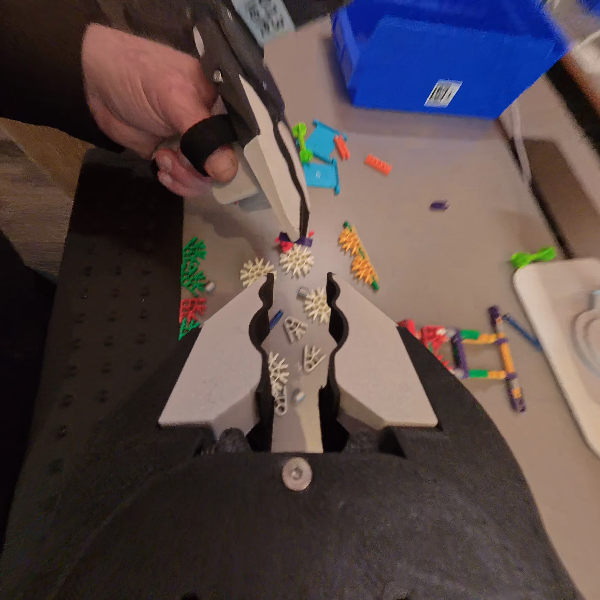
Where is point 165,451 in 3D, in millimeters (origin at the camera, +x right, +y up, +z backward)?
(-30, -34, -56)

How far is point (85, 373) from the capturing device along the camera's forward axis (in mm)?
199

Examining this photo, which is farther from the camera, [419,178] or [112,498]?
[419,178]

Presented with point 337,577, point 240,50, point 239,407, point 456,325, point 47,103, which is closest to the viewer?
point 337,577

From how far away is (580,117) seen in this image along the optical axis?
1324mm

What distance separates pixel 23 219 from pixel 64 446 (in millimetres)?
1702

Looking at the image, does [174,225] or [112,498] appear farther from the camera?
[174,225]

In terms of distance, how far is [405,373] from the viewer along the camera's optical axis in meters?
0.07

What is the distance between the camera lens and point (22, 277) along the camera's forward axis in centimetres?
20.1

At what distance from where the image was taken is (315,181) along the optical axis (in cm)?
32.7

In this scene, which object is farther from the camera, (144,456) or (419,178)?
(419,178)

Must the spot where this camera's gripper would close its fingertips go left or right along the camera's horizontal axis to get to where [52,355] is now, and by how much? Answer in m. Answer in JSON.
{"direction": "left", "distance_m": 0.196}

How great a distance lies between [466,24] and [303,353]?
2.150 ft

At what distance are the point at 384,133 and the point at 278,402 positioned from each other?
0.40 meters

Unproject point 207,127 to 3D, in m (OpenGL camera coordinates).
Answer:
(-0.059, 0.109, -0.159)

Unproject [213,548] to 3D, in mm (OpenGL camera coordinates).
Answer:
(-14, -40, -40)

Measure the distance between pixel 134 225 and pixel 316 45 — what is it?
0.45 m

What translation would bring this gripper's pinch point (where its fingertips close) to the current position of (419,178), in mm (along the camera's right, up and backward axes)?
(170, 159, -207)

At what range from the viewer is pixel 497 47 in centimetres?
32.5

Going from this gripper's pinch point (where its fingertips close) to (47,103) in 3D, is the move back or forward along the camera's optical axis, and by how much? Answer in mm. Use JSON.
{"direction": "forward", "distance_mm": 30}

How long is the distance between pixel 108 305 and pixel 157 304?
3.8 centimetres

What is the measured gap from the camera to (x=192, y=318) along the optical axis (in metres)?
0.24

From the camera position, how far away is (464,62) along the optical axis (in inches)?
13.39

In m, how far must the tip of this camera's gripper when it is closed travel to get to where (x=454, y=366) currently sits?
0.19

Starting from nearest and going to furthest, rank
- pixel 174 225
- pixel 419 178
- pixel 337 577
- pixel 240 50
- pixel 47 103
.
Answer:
pixel 337 577 < pixel 240 50 < pixel 47 103 < pixel 174 225 < pixel 419 178

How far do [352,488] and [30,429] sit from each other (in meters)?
0.25

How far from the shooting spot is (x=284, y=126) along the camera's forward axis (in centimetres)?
20.6
